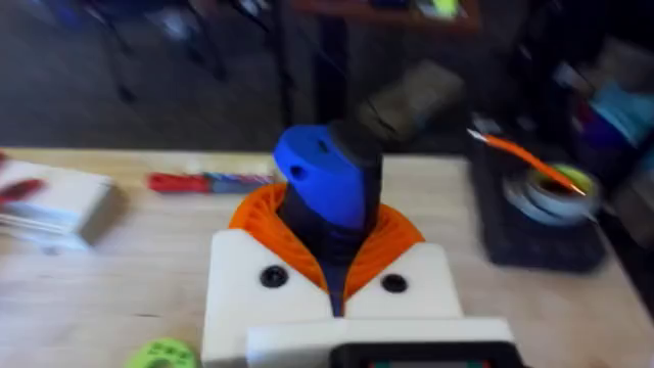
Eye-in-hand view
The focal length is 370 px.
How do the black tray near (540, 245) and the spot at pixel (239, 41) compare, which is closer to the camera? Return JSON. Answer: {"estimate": "black tray near (540, 245)"}
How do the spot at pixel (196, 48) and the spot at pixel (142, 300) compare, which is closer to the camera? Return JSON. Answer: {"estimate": "spot at pixel (142, 300)"}
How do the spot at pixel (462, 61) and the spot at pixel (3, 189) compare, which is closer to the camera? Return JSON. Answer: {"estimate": "spot at pixel (3, 189)"}
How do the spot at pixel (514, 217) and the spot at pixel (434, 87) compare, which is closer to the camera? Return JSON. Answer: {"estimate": "spot at pixel (514, 217)"}
